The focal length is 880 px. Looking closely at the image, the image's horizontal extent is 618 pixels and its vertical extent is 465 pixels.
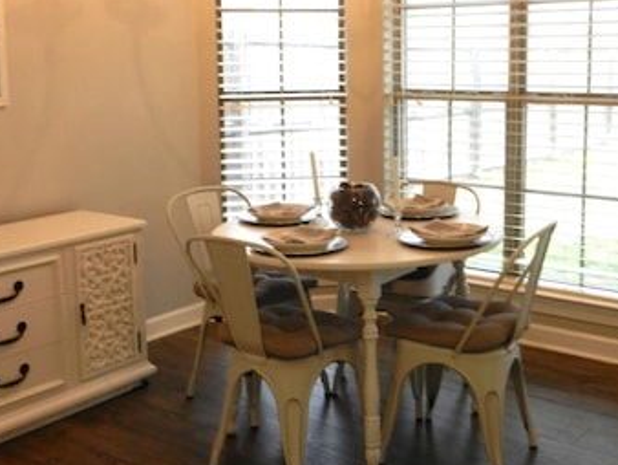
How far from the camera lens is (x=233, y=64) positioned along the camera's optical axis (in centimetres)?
470

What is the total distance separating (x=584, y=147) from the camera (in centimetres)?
417

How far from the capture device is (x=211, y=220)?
4197 mm

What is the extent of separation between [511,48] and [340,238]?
1728 millimetres

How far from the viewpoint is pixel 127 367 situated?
152 inches

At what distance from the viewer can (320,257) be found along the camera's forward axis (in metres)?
3.00

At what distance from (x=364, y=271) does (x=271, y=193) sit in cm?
195

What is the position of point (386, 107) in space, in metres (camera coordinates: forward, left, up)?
(4.80, -0.43, 0.69)

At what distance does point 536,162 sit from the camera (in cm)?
436

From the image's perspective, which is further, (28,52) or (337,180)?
(337,180)

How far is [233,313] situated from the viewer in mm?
3020

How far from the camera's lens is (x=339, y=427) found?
3526mm

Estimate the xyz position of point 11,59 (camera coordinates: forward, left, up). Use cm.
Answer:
(377, 127, 74)

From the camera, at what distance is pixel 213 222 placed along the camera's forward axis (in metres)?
4.21

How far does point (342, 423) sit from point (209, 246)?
1044 mm

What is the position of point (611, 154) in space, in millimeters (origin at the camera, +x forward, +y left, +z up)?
(4080, -1419, 364)

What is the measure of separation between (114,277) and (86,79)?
0.99m

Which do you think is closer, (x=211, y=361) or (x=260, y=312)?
(x=260, y=312)

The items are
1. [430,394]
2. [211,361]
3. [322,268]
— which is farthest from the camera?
[211,361]

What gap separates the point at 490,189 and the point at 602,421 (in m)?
1.43

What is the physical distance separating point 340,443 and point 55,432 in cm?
112

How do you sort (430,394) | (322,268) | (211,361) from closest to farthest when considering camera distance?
1. (322,268)
2. (430,394)
3. (211,361)

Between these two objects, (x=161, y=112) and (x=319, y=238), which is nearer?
(x=319, y=238)
